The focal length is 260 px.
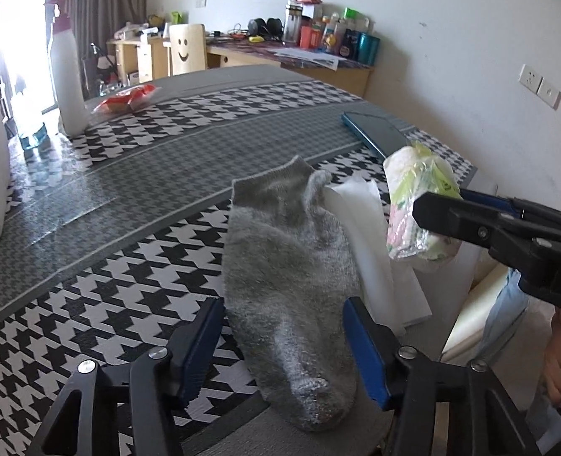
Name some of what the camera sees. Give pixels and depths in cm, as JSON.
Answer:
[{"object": "white paper tissue", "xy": [368, 245], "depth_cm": 15.2}, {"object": "grey sock", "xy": [289, 262], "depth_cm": 14.1}]

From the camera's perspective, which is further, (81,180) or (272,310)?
(81,180)

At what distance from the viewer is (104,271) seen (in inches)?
5.19

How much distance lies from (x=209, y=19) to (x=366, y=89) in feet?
4.896

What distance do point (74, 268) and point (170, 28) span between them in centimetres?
133.6

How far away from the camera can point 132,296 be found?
125 millimetres

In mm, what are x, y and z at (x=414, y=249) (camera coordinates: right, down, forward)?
(69, 11, 120)

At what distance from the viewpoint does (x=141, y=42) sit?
1.280 meters

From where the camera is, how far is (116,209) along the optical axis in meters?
0.167

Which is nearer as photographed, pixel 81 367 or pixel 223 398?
pixel 81 367

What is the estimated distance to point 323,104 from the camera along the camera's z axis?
0.377 m

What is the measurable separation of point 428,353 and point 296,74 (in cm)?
59.2

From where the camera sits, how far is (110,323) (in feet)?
0.363

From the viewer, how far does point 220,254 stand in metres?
0.155

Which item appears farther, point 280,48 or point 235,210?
point 280,48

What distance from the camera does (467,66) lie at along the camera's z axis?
0.658 metres

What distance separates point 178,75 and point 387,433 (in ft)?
1.990

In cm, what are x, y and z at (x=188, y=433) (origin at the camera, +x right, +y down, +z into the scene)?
(-4.1, 9.1, 8.2)
